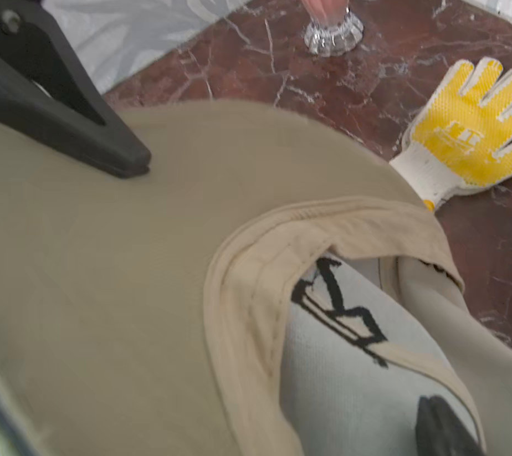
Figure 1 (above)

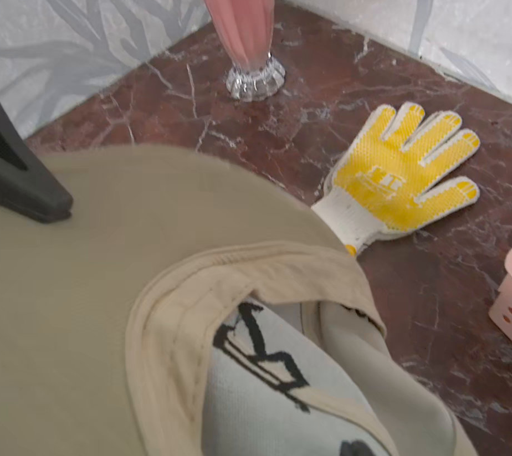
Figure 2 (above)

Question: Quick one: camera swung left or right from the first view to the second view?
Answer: Right.

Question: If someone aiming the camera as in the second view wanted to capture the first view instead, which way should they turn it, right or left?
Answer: Left.

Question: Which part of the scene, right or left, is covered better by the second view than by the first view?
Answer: Right.

